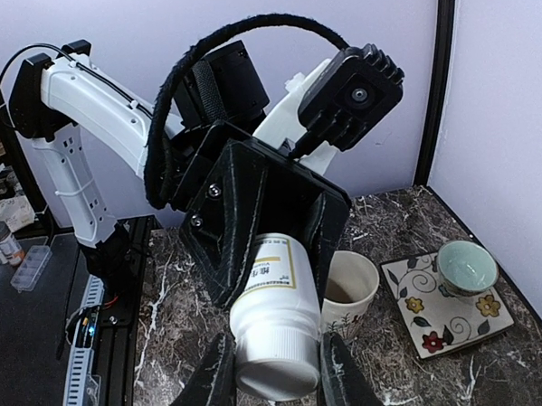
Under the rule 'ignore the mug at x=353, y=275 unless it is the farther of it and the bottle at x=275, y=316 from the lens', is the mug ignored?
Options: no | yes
no

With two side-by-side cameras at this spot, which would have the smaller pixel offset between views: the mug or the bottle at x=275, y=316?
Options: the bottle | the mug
the mug

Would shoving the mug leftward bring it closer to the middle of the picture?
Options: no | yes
yes

